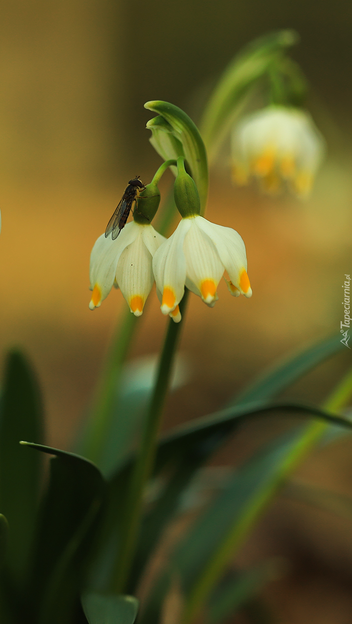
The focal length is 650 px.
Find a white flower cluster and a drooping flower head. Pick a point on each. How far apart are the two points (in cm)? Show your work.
White flower cluster: at (168, 264), depth ≈ 8.6 cm
Drooping flower head: at (197, 253), depth ≈ 8.8 cm
Difference across the image ≈ 0.4 cm
Depth difference = 8.8 - 8.6 = 0.2 cm
Distance = sqrt(difference across the image^2 + depth difference^2) = sqrt(0.4^2 + 0.2^2) = 0.4 cm
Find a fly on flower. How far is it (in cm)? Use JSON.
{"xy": [124, 208], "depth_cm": 9.6}
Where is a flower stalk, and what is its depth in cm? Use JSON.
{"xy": [144, 457], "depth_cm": 10.7}
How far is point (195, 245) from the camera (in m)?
0.088
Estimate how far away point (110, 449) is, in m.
0.156
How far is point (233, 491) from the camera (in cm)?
15.0
